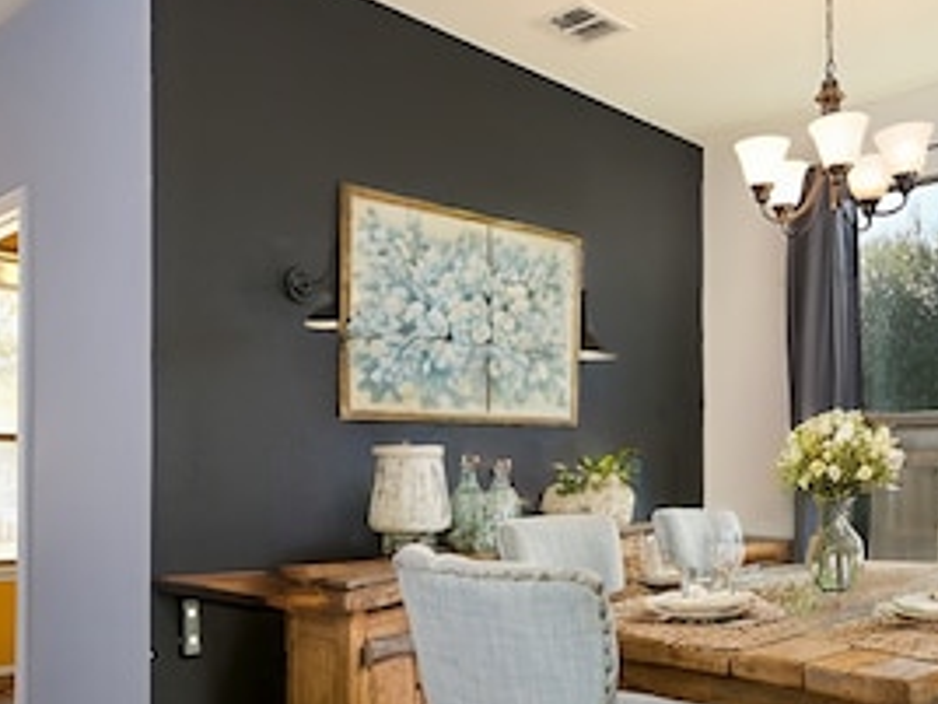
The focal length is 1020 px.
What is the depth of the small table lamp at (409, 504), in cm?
342.4
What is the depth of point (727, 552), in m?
3.322
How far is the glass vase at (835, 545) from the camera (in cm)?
264.6
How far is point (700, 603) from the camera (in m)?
2.167
